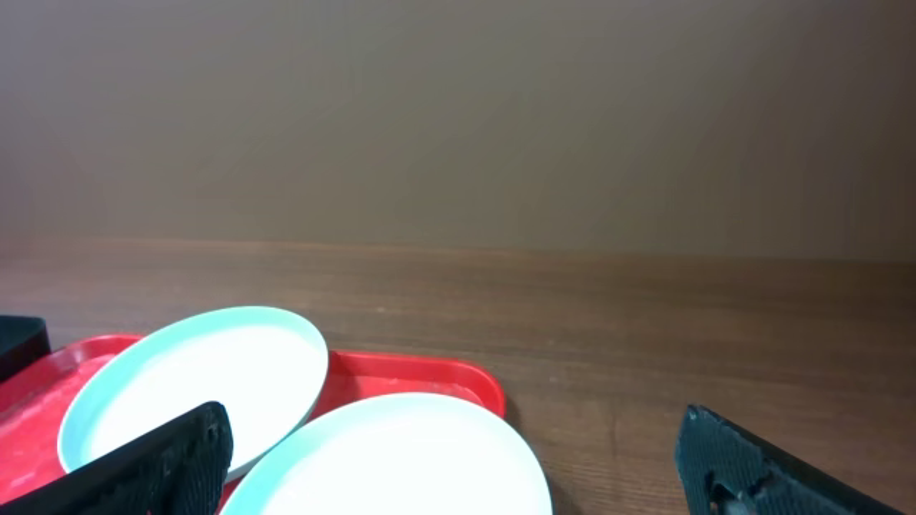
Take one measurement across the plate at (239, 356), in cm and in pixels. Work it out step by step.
Real size ~ 17.6 cm
Opposite edges: (85, 384), (316, 397)
Apparent size = sqrt((316 - 85)**2 + (397 - 384)**2) = 231 px
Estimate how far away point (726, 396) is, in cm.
36.5
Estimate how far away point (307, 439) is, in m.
0.305
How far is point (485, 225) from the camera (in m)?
0.621
